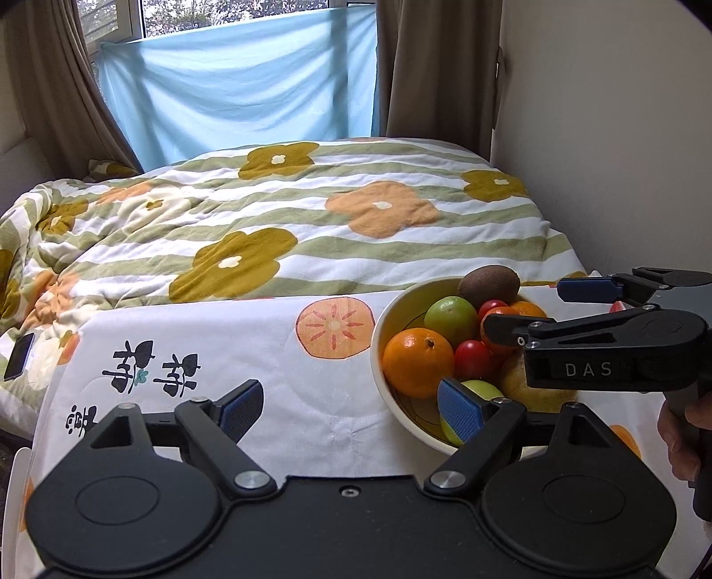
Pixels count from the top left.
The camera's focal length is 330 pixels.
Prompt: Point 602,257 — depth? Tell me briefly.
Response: Relative to the camera, point 602,257 sits at a depth of 0.771 metres.

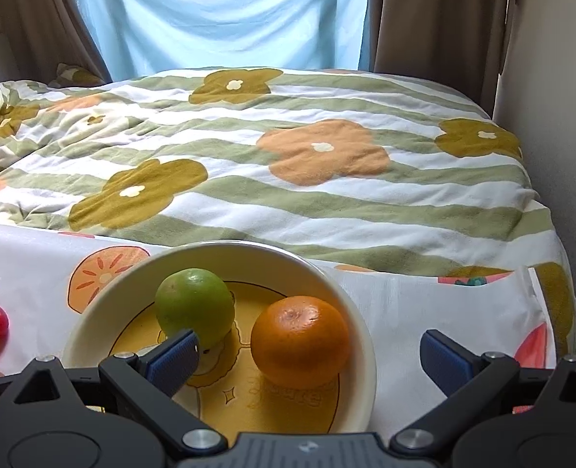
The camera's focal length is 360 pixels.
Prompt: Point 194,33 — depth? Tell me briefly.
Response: Relative to the camera, point 194,33 sits at a depth of 1.353 metres.

